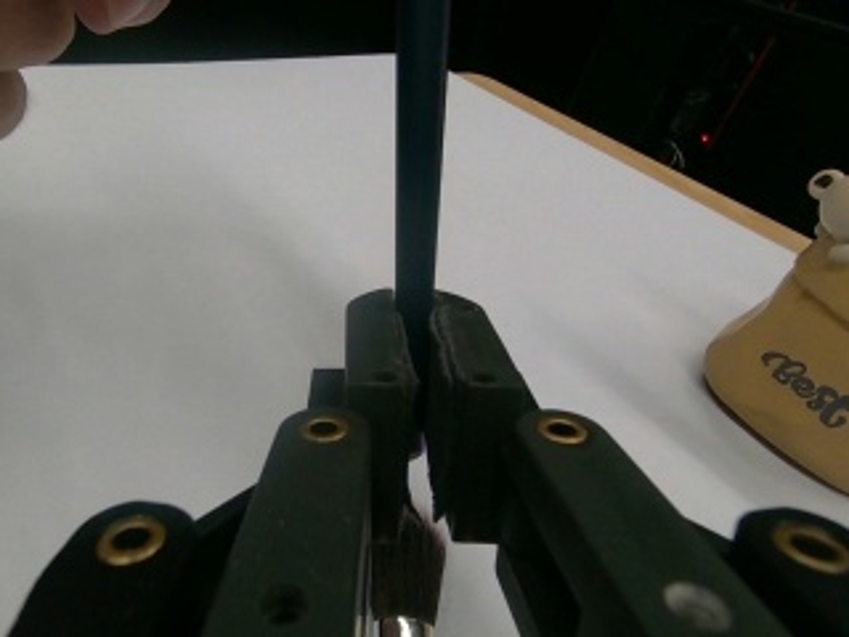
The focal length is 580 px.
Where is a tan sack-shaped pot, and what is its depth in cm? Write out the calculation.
Location: (815, 359)
Opposite edges: (814, 245), (814, 473)
Size in pixels = 473 - 245 = 228 px
True size: about 8.3 cm
Distance = focal length * true size / size in pixels = 580 * 8.3 / 228 = 21.1 cm
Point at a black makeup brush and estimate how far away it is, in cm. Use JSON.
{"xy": [409, 558], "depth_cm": 15.3}
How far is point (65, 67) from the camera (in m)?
0.411
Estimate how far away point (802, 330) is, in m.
0.202
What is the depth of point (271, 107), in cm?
41.7
